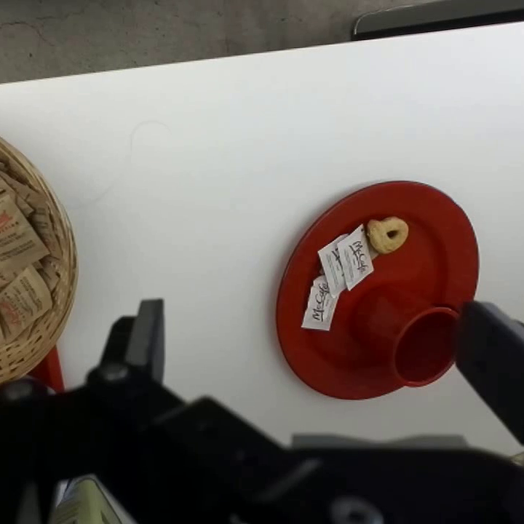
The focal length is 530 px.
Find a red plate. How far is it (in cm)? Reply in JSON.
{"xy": [431, 268], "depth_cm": 62.9}
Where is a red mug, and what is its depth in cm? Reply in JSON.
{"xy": [405, 326], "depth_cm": 54.8}
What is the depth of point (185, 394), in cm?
59.0
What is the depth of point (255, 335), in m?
0.593
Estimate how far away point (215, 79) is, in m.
0.501
